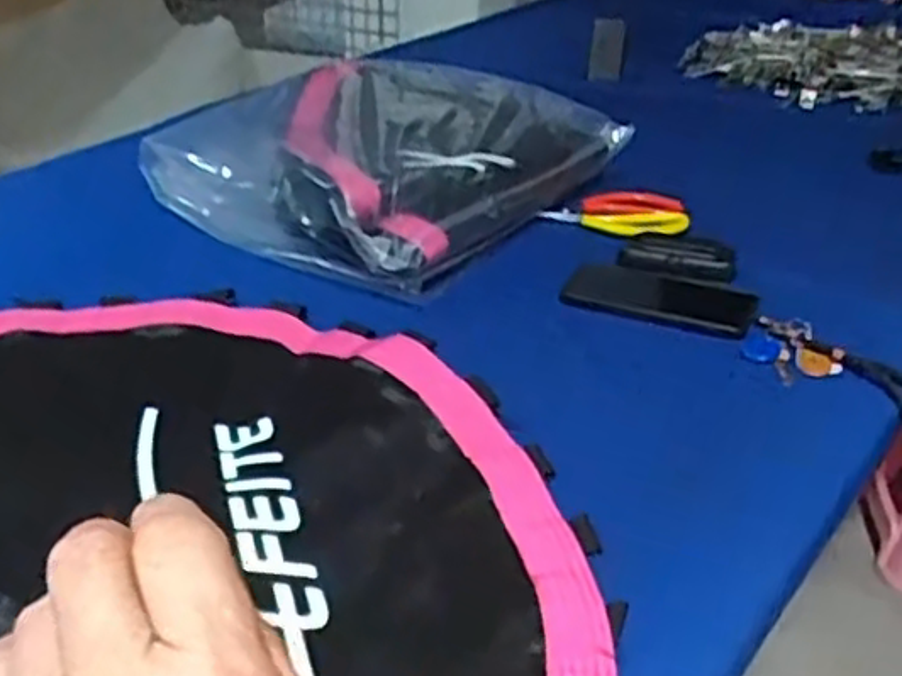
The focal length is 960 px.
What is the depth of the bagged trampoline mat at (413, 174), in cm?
107.0
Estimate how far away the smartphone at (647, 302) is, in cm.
90.5
